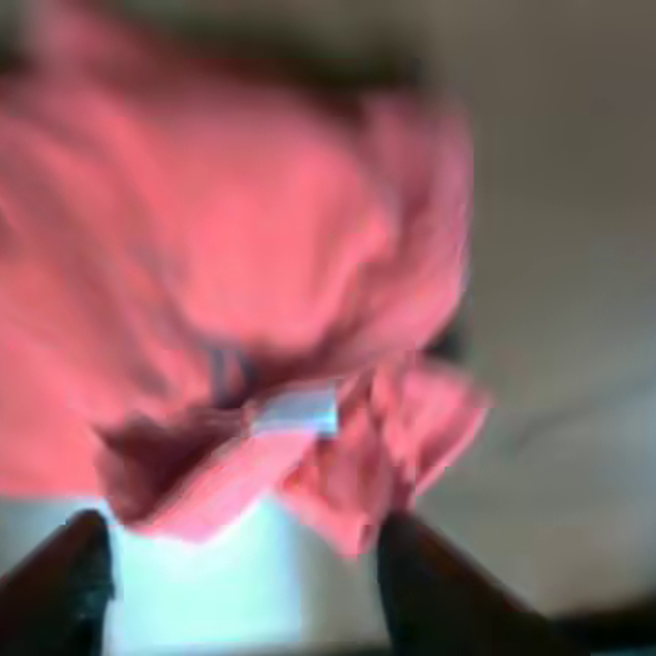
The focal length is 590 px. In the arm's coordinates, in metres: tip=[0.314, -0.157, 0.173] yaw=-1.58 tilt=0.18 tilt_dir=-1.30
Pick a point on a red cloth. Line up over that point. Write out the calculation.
Red cloth: at (181, 234)
Going straight down, the gripper lands at: (178, 269)
Error right in the image ≈ 0.001 m
Error up in the image ≈ 0.014 m
Image right, in the arm's axes = (cos(yaw), sin(yaw)) = (cos(-1.58), sin(-1.58)) = (-0.009, -1.000)
Image up, in the arm's axes = (-sin(yaw), cos(yaw)) = (1.000, -0.009)
Move = error right × image right + error up × image up = 0.001 × (-0.009, -1.000) + 0.014 × (1.000, -0.009) = (0.014, -0.001) m
Target = tip + move = (0.314, -0.157) + (0.014, -0.001) = (0.328, -0.158) m
Distance to move = √(0.014² + (-0.001)²) = 0.014 m
Lined up before the move (within 0.02 m)? 0.014 < 0.02, so yes
